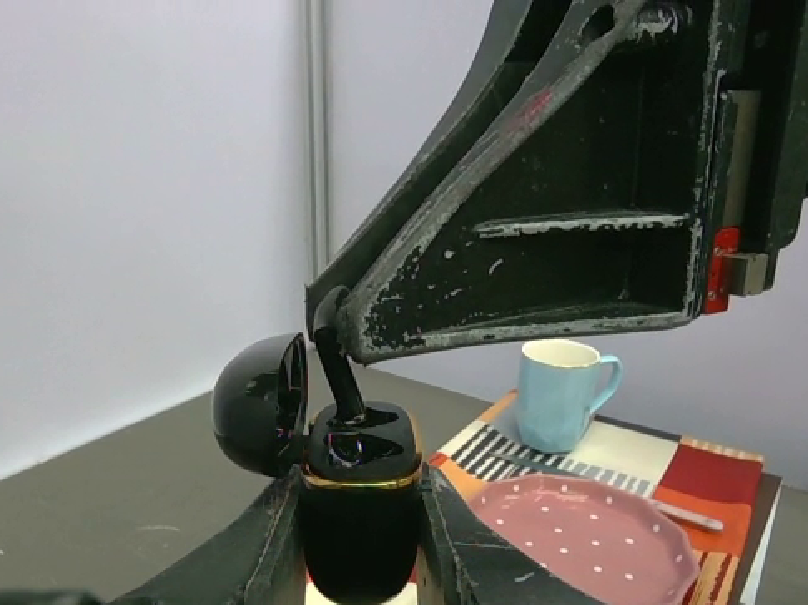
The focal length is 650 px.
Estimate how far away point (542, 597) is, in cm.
7.8
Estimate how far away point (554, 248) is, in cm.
14.6
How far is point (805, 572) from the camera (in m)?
0.544
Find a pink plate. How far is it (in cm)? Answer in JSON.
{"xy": [591, 532], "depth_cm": 57.7}
